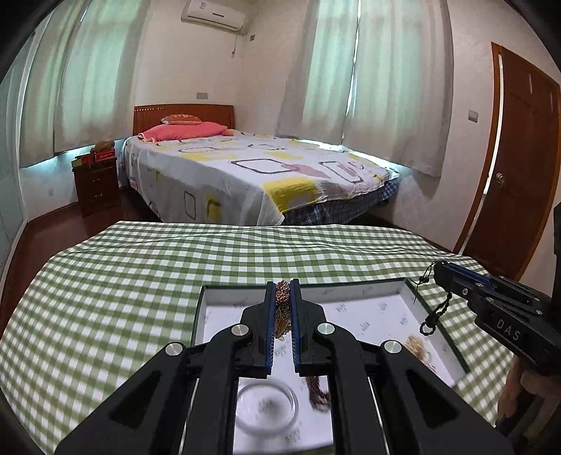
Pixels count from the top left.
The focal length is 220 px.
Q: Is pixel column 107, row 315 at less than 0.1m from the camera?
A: no
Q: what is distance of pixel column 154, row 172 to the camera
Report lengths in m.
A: 1.04m
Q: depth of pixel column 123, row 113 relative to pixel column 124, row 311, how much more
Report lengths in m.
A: 1.20m
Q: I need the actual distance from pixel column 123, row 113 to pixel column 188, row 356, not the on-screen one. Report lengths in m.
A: 2.42m
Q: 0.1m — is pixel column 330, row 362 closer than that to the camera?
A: yes
